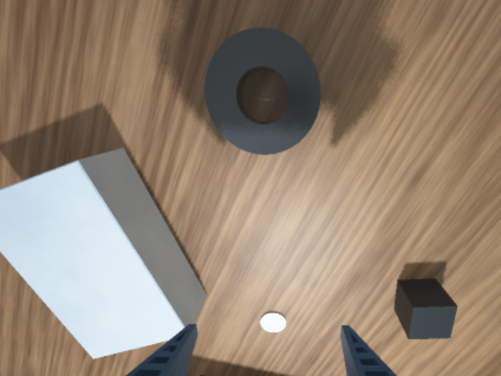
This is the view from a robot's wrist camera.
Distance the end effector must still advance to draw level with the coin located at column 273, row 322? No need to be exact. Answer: 10 centimetres
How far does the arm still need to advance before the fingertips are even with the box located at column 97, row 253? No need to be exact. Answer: 6 centimetres
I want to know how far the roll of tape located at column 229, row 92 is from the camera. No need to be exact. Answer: 15 centimetres
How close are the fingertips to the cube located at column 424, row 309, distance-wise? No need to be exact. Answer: 14 centimetres
